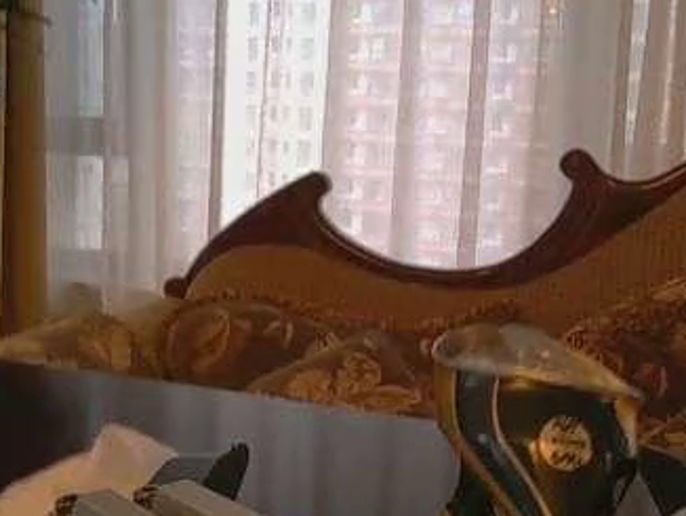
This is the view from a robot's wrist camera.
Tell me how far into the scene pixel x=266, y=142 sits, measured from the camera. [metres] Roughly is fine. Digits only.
2.4
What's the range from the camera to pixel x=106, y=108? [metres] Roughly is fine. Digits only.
2.6
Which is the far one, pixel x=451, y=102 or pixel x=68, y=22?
pixel x=68, y=22
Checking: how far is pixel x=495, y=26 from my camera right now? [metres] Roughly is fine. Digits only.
2.2
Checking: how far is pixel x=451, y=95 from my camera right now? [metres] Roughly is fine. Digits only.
2.2
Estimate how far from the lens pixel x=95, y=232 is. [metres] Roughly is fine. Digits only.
2.7
